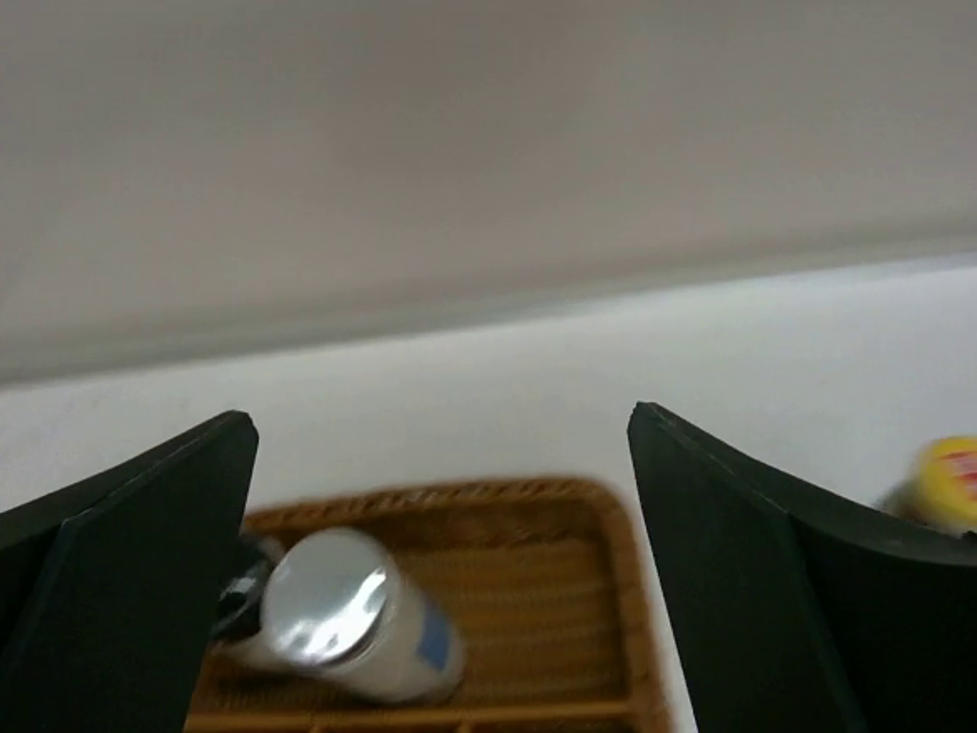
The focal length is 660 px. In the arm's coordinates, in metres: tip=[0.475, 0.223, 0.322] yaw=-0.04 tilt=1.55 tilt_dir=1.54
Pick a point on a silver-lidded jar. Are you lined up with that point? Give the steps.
Silver-lidded jar: at (346, 616)
Where the gripper would land, going straight down: (577, 682)
Gap right in the image ≈ -0.080 m
Gap up in the image ≈ 0.002 m
Image right, in the arm's axes = (cos(yaw), sin(yaw)) = (cos(-0.04), sin(-0.04)) = (0.999, -0.040)
Image up, in the arm's axes = (-sin(yaw), cos(yaw)) = (0.040, 0.999)
Move = gap right * image right + gap up * image up = -0.080 * (0.999, -0.040) + 0.002 * (0.040, 0.999) = (-0.080, 0.005) m
New position = tip + move = (0.475, 0.223) + (-0.080, 0.005) = (0.395, 0.228) m
Length of the move = sqrt((-0.080)^2 + 0.005^2) = 0.080 m
Lined up (within 0.02 m)? 0.080 >= 0.02, so no
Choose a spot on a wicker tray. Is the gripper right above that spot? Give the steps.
Wicker tray: at (528, 561)
Where the gripper would land, going straight down: (577, 682)
Gap right in the image ≈ -0.023 m
Gap up in the image ≈ 0.070 m
Image right, in the arm's axes = (cos(yaw), sin(yaw)) = (cos(-0.04), sin(-0.04)) = (0.999, -0.040)
Image up, in the arm's axes = (-sin(yaw), cos(yaw)) = (0.040, 0.999)
Move = gap right * image right + gap up * image up = -0.023 * (0.999, -0.040) + 0.070 * (0.040, 0.999) = (-0.020, 0.071) m
New position = tip + move = (0.475, 0.223) + (-0.020, 0.071) = (0.455, 0.294) m
Length of the move = sqrt((-0.020)^2 + 0.071^2) = 0.074 m
Lined up (within 0.02 m)? 0.074 >= 0.02, so no
